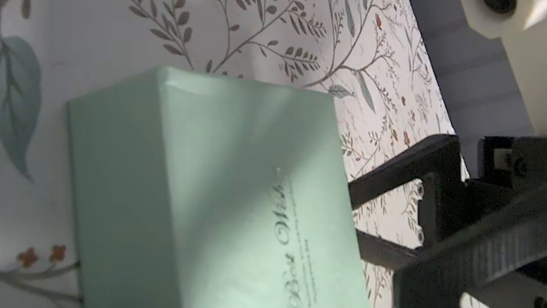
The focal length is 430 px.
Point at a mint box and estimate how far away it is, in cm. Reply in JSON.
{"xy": [220, 273], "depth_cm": 9.6}
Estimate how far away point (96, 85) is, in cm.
12.3
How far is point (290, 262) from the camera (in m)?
0.119
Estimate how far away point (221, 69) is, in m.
0.176
